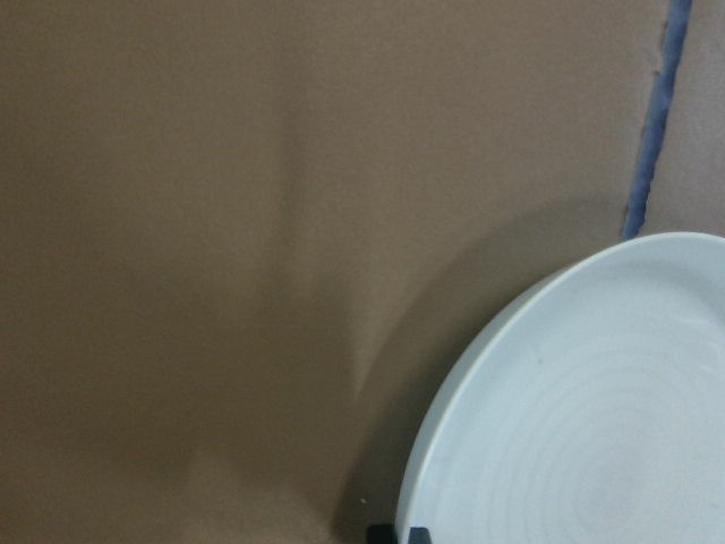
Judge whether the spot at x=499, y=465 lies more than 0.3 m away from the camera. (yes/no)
No.
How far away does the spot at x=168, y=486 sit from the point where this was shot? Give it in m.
Roughly 0.134 m.
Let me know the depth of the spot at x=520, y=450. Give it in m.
Roughly 0.172 m.
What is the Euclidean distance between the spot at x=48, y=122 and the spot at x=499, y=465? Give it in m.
Roughly 0.156 m.
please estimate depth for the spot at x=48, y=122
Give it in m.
Roughly 0.113 m.
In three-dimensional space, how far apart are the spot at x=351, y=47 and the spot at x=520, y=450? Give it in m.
Roughly 0.133 m.
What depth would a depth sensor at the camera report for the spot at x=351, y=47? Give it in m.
Roughly 0.135 m.
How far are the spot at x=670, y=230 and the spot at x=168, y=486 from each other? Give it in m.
Roughly 0.181 m.
